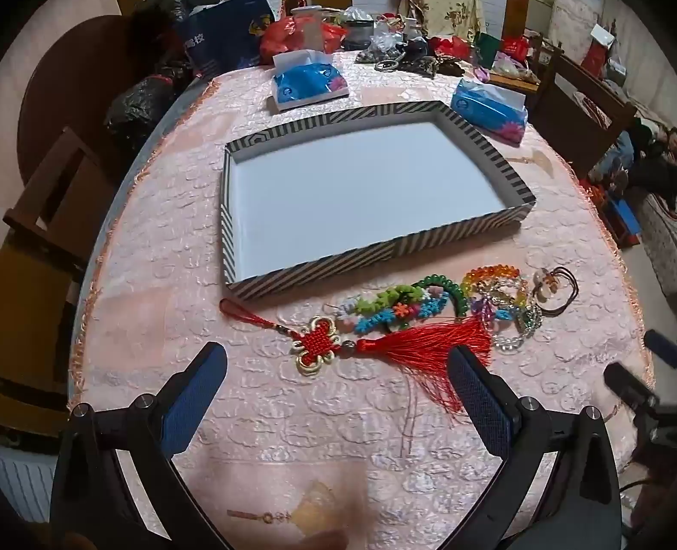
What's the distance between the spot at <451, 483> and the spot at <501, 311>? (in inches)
6.3 inches
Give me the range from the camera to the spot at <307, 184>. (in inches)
11.7 inches
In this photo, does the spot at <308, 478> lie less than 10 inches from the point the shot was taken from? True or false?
true
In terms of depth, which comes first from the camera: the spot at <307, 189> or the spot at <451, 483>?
the spot at <451, 483>
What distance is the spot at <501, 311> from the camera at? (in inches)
8.3 inches
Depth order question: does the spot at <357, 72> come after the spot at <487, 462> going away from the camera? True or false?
true
